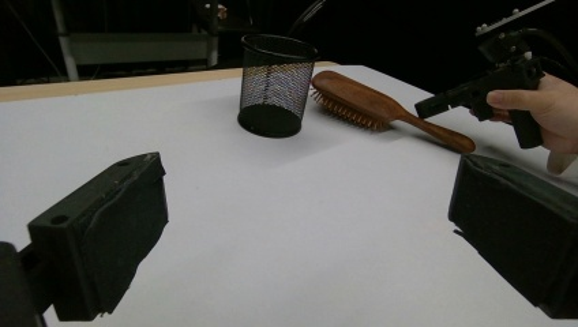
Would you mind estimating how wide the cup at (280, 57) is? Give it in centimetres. About 7.6 centimetres, judging by the image.
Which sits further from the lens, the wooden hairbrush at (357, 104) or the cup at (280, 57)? The wooden hairbrush lies farther out.
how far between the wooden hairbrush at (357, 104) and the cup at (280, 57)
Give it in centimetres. 14.0 centimetres
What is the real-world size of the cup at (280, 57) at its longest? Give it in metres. I'd guess 0.126 metres.
